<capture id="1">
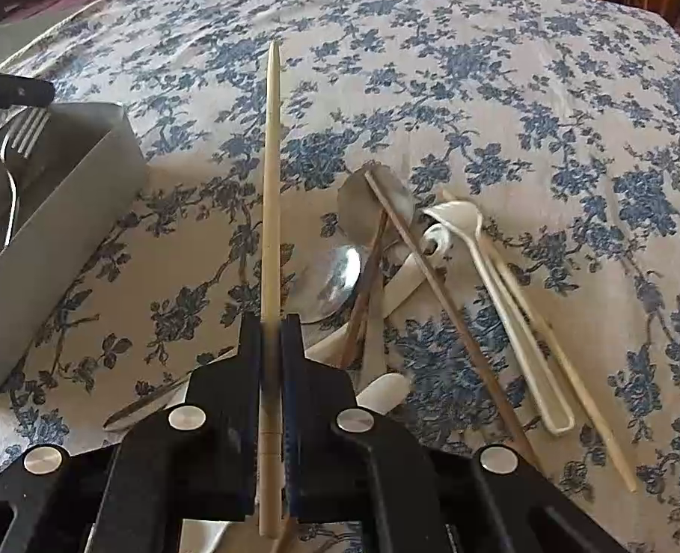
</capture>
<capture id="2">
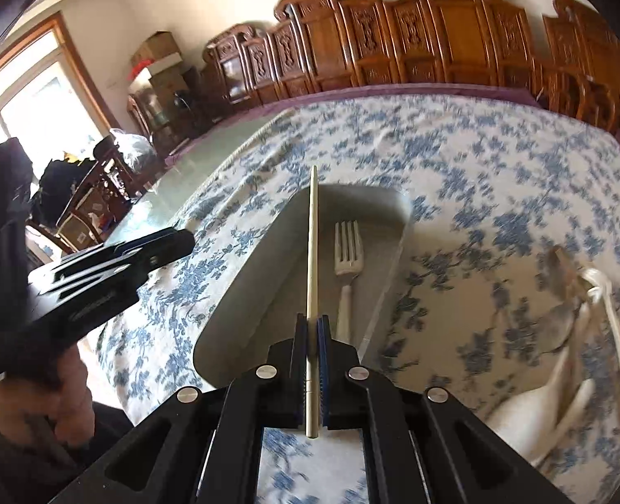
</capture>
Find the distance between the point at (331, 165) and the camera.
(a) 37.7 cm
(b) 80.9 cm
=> a
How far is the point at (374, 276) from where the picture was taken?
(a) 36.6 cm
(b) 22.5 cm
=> b
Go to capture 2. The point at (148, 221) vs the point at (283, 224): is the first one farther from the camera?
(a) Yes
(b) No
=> a
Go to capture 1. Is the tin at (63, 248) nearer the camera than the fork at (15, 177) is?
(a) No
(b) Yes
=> b
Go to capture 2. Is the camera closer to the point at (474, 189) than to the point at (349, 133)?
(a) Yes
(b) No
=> a
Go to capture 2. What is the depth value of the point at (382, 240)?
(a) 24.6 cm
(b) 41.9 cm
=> a
